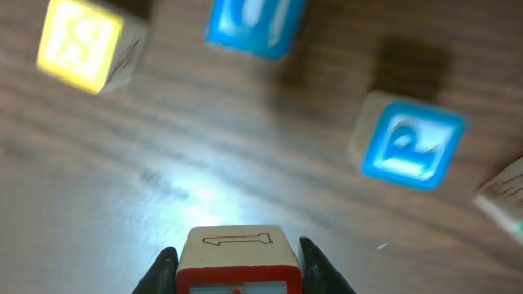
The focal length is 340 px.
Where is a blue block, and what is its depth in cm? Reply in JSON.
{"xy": [418, 133], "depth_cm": 12.6}
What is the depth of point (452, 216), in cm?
16.5
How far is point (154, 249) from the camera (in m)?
0.193
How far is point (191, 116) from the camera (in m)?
0.167
